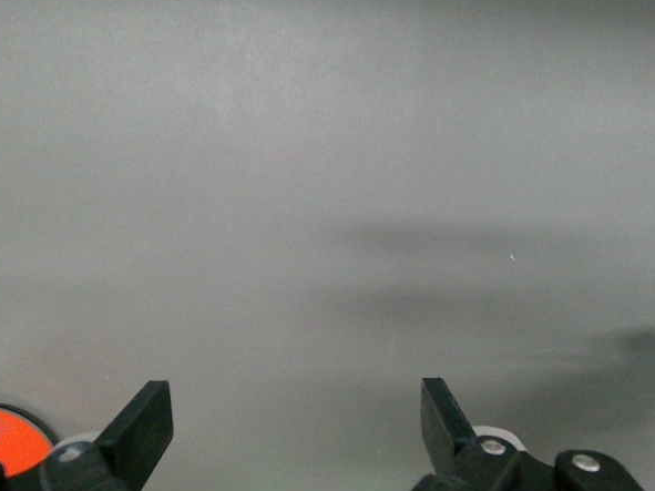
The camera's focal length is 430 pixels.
1. Give me the depth of pixel (585, 45).
0.464 metres.
2. If I'm looking through this camera, how far away is pixel (98, 4)?
0.462 metres.
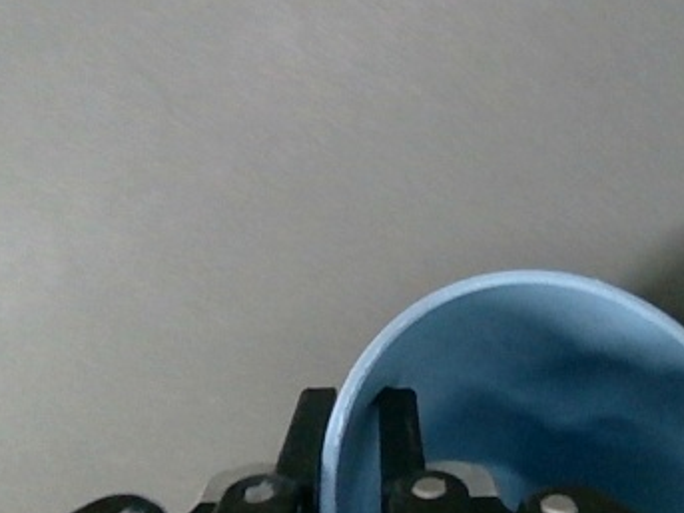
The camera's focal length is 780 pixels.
3. Give me the depth of pixel (515, 392).
0.188 metres.
4. If I'm looking through this camera, how far away is pixel (308, 438)?
0.144 metres.
